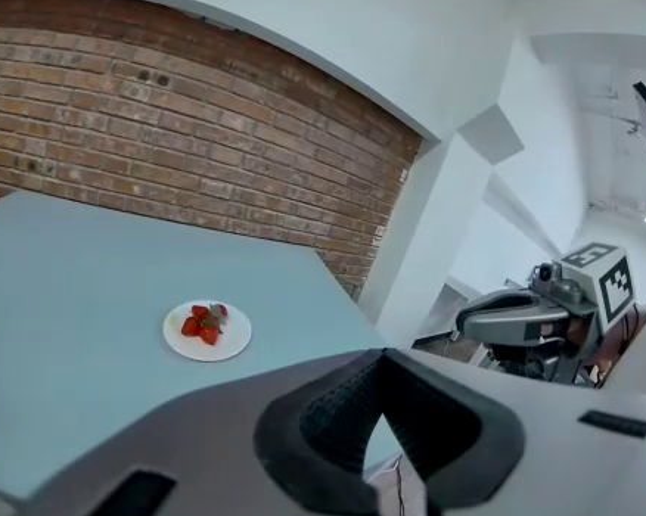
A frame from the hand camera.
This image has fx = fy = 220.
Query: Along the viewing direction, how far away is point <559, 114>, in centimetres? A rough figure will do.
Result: 87 centimetres.
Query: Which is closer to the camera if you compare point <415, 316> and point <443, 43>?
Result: Point <443, 43>.
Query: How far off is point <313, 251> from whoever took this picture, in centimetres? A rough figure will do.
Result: 96 centimetres.
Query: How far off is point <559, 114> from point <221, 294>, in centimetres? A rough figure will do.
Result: 230 centimetres.
